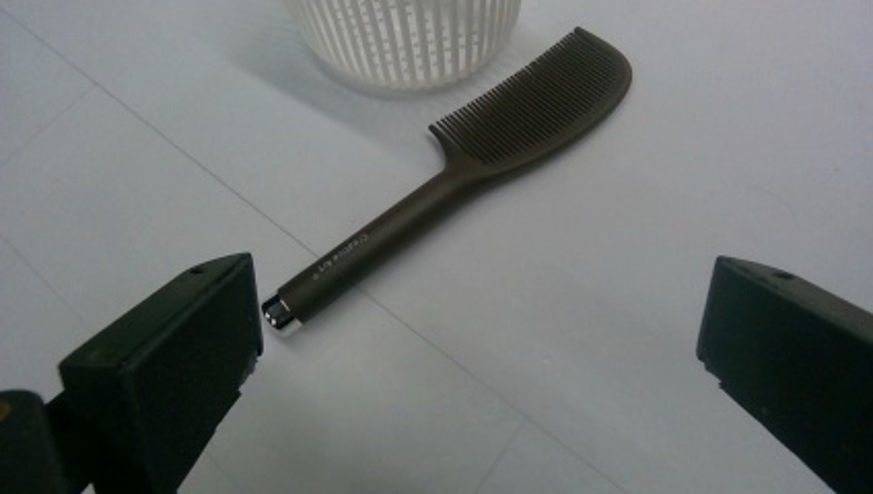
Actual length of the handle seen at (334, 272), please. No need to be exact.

11 cm

